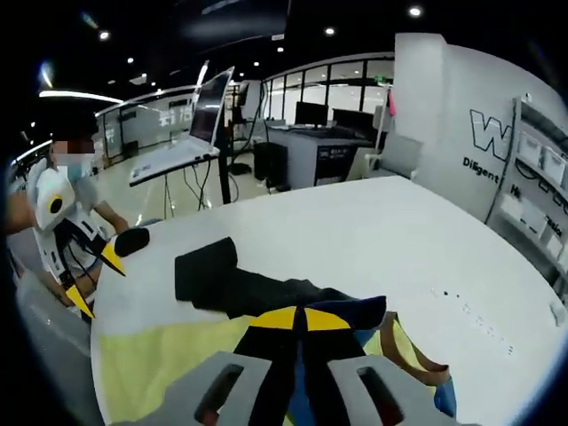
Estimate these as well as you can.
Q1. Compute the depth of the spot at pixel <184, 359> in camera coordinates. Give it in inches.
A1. Around 5.7 in.

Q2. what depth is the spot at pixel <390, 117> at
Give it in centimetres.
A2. Around 190.1 cm.

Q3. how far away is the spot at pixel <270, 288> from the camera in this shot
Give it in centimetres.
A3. Around 25.6 cm.

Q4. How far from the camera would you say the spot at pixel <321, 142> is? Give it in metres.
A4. Around 1.879 m.

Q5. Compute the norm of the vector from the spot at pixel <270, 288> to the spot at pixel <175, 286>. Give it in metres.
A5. Around 0.151 m.

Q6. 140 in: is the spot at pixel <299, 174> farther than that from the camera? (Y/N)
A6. N.

